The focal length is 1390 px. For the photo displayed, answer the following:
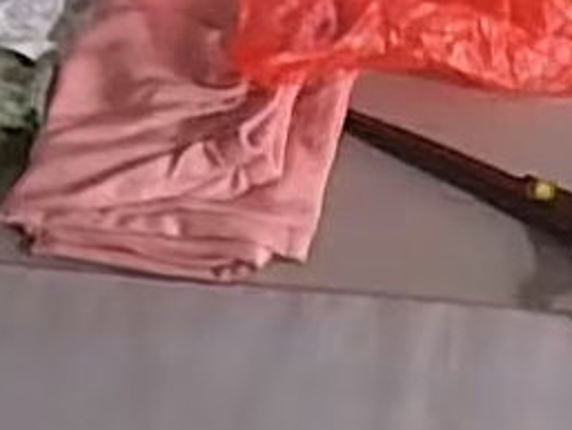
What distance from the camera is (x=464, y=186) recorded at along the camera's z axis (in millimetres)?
799

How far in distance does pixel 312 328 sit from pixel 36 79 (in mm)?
259

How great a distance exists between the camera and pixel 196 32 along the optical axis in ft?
2.918

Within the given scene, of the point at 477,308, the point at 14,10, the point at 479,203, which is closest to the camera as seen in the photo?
the point at 477,308

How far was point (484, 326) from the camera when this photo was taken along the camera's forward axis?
0.704m

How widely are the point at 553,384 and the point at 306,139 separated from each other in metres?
0.233

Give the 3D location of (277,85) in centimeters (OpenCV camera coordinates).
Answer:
(-0.5, -7.3, 79.4)

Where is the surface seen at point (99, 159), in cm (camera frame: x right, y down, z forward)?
(-10.7, -3.2, 81.0)

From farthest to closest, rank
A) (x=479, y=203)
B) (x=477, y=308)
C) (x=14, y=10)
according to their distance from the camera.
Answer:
(x=14, y=10) > (x=479, y=203) > (x=477, y=308)

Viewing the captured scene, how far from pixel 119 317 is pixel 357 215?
0.490 feet

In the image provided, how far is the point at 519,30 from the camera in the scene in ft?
2.723

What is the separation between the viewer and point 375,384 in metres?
0.685

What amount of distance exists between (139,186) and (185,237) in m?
0.045

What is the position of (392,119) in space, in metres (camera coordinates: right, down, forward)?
(0.064, -0.058, 0.839)

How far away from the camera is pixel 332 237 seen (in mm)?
781

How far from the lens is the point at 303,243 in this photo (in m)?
0.773

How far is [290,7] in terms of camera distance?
844 millimetres

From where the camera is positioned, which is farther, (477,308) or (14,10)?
(14,10)

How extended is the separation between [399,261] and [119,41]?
0.244m

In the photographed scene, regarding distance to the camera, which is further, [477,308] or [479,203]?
[479,203]

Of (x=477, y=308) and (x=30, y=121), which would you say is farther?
(x=30, y=121)

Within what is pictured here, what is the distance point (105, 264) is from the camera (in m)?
0.783

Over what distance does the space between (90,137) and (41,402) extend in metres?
0.177
